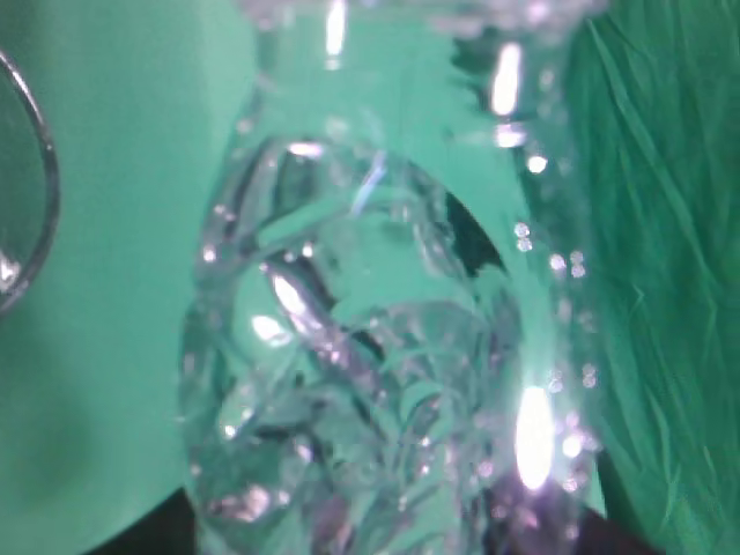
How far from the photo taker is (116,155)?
215 millimetres

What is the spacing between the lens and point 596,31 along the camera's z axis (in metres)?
0.372

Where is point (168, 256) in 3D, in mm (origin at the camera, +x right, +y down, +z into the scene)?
(-79, 0, 221)

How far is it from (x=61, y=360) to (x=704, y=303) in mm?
356

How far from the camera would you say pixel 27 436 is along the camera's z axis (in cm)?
17.9

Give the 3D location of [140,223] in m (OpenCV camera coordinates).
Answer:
(-0.088, -0.012, 0.216)

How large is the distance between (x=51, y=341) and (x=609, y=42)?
0.356 meters

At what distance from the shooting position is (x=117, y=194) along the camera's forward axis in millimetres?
212

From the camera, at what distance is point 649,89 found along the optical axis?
35.9 centimetres

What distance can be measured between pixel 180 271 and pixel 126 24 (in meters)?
0.101

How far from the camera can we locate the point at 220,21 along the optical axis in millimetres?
259

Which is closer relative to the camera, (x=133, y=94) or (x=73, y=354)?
(x=73, y=354)

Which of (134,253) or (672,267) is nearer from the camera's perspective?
(134,253)

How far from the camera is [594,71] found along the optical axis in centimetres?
37.6

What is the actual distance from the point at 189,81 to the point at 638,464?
1.242 ft

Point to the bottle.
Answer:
(371, 347)

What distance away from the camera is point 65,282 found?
0.639 ft

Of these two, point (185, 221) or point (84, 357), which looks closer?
point (84, 357)
